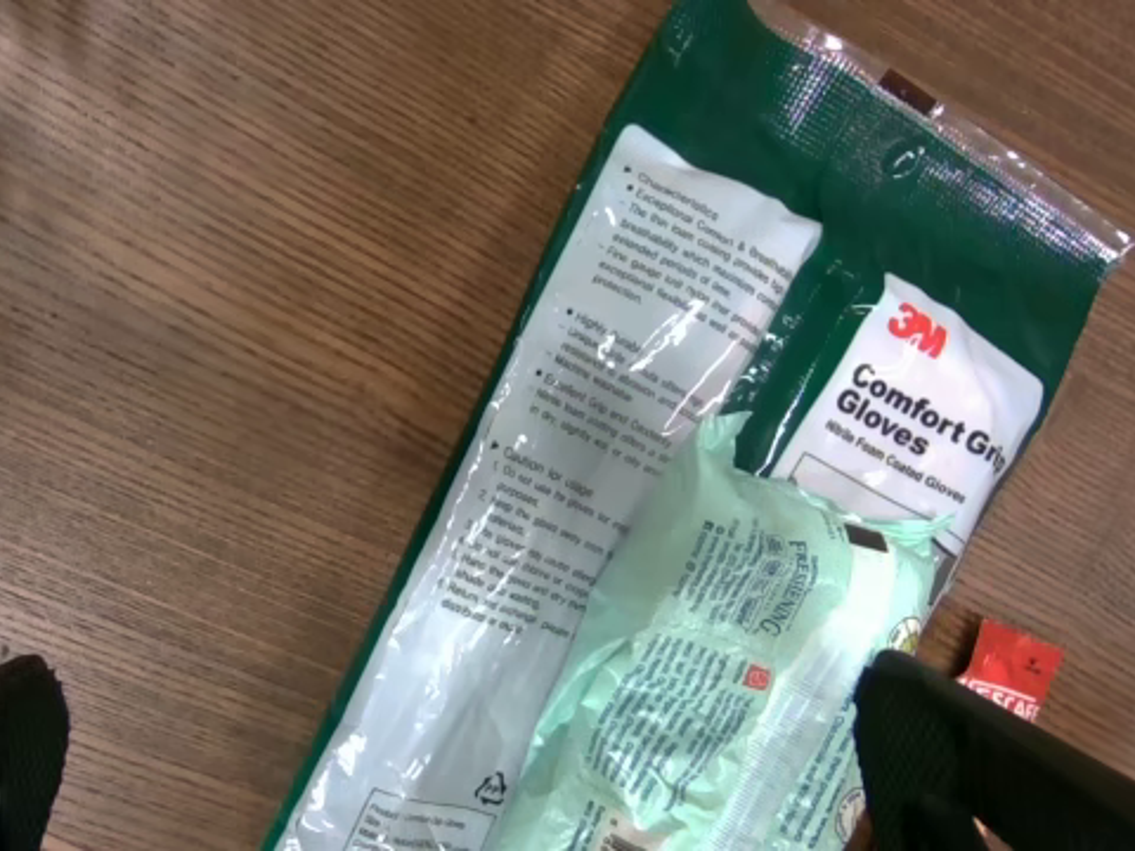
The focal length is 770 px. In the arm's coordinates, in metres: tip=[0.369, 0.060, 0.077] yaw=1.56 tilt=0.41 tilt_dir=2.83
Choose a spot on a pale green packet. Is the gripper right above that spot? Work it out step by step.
Pale green packet: at (755, 589)
Where the gripper would land: (415, 545)
Offset right in the picture ≈ 0.064 m
Offset up in the picture ≈ -0.001 m
Picture right, in the arm's axes = (cos(yaw), sin(yaw)) = (cos(1.56), sin(1.56)) = (0.011, 1.000)
Picture up, in the arm's axes = (-sin(yaw), cos(yaw)) = (-1.000, 0.011)
Move = offset right × picture right + offset up × picture up = 0.064 × (0.011, 1.000) + (-0.001) × (-1.000, 0.011) = (0.002, 0.064) m
New position = tip + move = (0.369, 0.060) + (0.002, 0.064) = (0.371, 0.124) m
Distance to move = √(0.002² + 0.064²) = 0.064 m
Lined up (within 0.02 m)? 0.064 ≥ 0.02, so no
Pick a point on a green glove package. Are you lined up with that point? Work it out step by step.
Green glove package: at (824, 270)
Where the gripper would land: (415, 545)
Offset right in the picture ≈ 0.094 m
Offset up in the picture ≈ 0.066 m
Picture right, in the arm's axes = (cos(yaw), sin(yaw)) = (cos(1.56), sin(1.56)) = (0.011, 1.000)
Picture up, in the arm's axes = (-sin(yaw), cos(yaw)) = (-1.000, 0.011)
Move = offset right × picture right + offset up × picture up = 0.094 × (0.011, 1.000) + 0.066 × (-1.000, 0.011) = (-0.065, 0.095) m
New position = tip + move = (0.369, 0.060) + (-0.065, 0.095) = (0.304, 0.155) m
Distance to move = √((-0.065)² + 0.095²) = 0.115 m
Lined up (within 0.02 m)? 0.115 ≥ 0.02, so no
